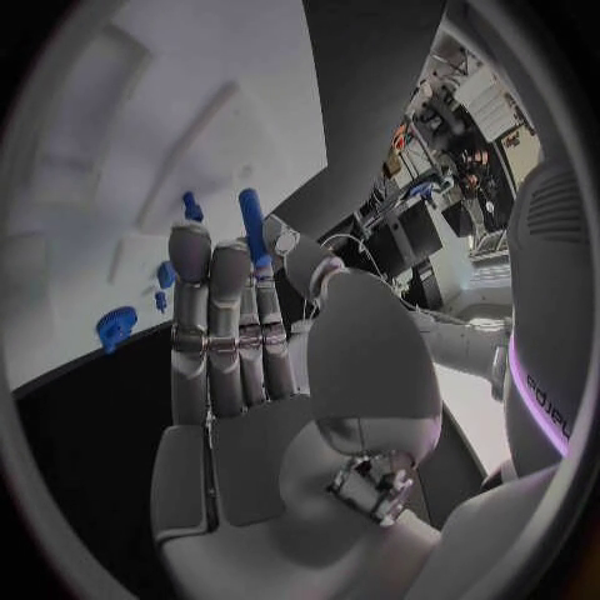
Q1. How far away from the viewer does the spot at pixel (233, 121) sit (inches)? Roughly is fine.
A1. 3 inches.

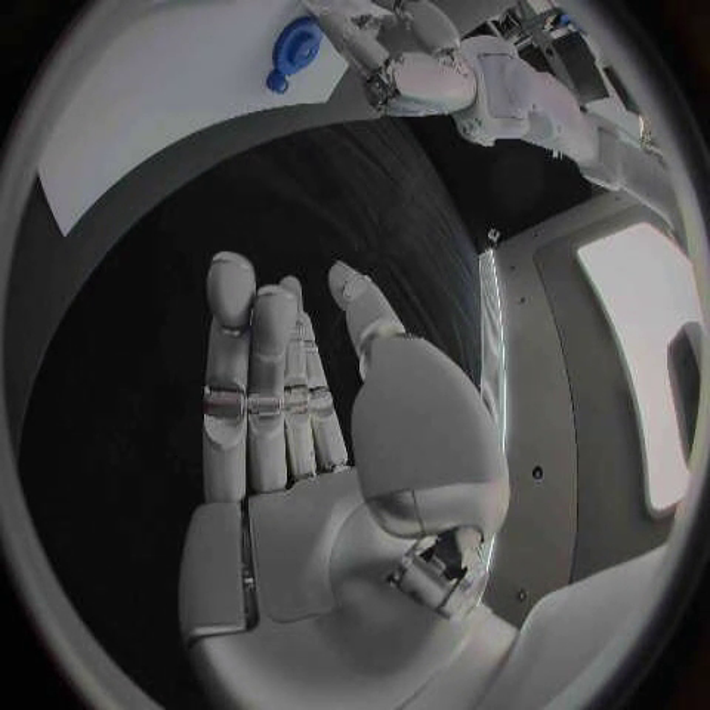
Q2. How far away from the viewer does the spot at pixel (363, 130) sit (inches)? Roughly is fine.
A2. 45 inches.

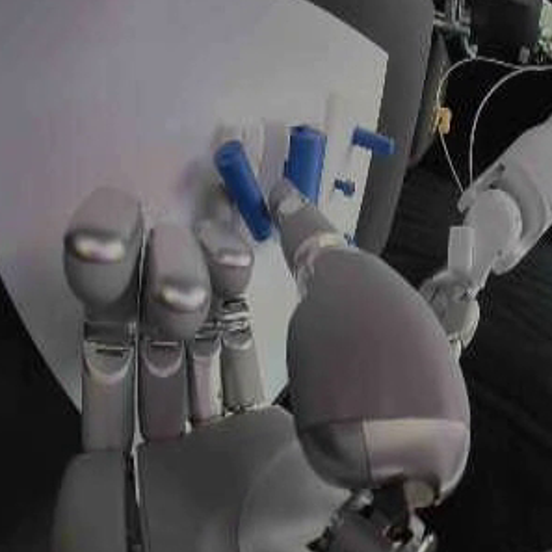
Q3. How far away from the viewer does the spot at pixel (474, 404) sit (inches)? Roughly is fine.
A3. 32 inches.

